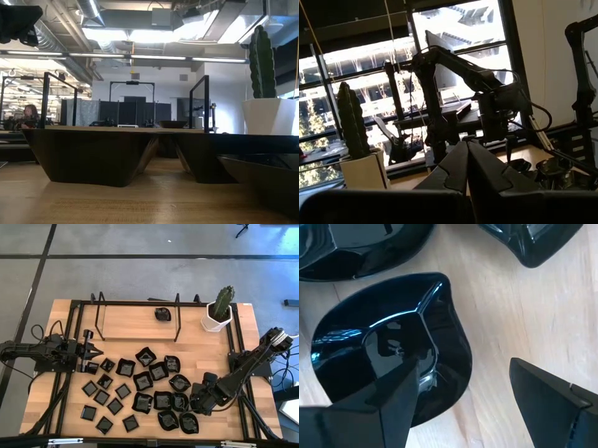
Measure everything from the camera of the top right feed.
Q: Check whether the distance from the camera to the cactus seen at (350, 121) is below 0.8 m.
A: Yes.
Q: Work out how far pixel (587, 153) is from the cactus seen at (350, 121).
A: Pixel (587, 153) and the cactus seen at (350, 121) sit about 0.85 m from each other.
Q: Does pixel (381, 84) appear deeper in the image than pixel (587, 153)?
A: Yes.
Q: Please report the distance between the lens and pixel (504, 151).
A: The distance from the camera to pixel (504, 151) is 0.78 m.
Q: Taking depth into account, what's the distance between pixel (463, 43) and pixel (489, 31)?
A: The distance from pixel (463, 43) to pixel (489, 31) is 0.45 m.
Q: Give me the range from the camera to pixel (489, 31).
A: The range from the camera to pixel (489, 31) is 3.12 m.
